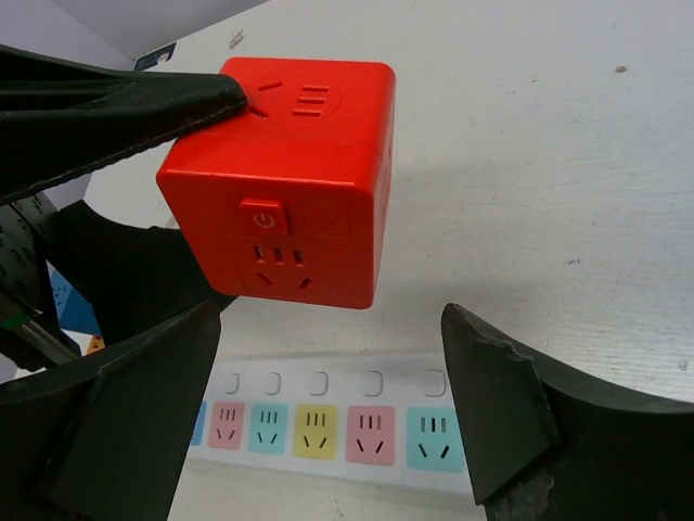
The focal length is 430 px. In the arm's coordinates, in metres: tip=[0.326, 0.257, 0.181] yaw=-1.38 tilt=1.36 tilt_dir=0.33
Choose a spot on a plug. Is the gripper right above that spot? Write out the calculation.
Plug: pixel (287, 180)
Where the gripper would land: (329, 314)
Error right in the picture ≈ 0.022 m, after correcting for the viewing angle (in raw pixels, the point is left of the landing spot)
Error up in the picture ≈ 0.016 m
Picture right, in the arm's axes = (cos(yaw), sin(yaw)) = (cos(-1.38), sin(-1.38)) = (0.190, -0.982)
Picture up, in the arm's axes = (-sin(yaw), cos(yaw)) = (0.982, 0.190)
Move = error right × picture right + error up × picture up = 0.022 × (0.190, -0.982) + 0.016 × (0.982, 0.190) = (0.020, -0.019) m
Target = tip + move = (0.326, 0.257) + (0.020, -0.019) = (0.346, 0.238) m
Length of the move = √(0.020² + (-0.019)²) = 0.028 m
Lined up (within 0.02 m)? 0.028 ≥ 0.02, so no
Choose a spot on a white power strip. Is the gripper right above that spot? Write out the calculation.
White power strip: pixel (325, 419)
Where the gripper would land: (329, 314)
Error right in the picture ≈ -0.091 m
Error up in the picture ≈ -0.021 m
Picture right, in the arm's axes = (cos(yaw), sin(yaw)) = (cos(-1.38), sin(-1.38)) = (0.190, -0.982)
Picture up, in the arm's axes = (-sin(yaw), cos(yaw)) = (0.982, 0.190)
Move = error right × picture right + error up × picture up = -0.091 × (0.190, -0.982) + (-0.021) × (0.982, 0.190) = (-0.038, 0.085) m
Target = tip + move = (0.326, 0.257) + (-0.038, 0.085) = (0.288, 0.342) m
Length of the move = √((-0.038)² + 0.085²) = 0.093 m
Lined up (within 0.02 m)? 0.093 ≥ 0.02, so no
